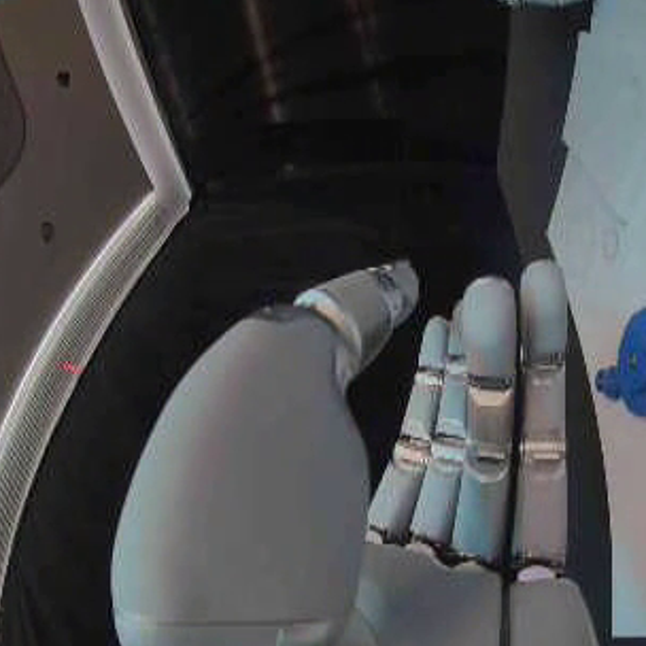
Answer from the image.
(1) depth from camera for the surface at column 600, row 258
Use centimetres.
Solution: 18.9
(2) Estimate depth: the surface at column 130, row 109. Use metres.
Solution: 1.696
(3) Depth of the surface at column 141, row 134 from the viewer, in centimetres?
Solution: 179.0
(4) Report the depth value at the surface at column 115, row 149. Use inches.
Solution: 66.1
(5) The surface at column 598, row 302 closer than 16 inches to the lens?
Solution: Yes.
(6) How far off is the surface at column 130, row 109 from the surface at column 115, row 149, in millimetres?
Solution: 266
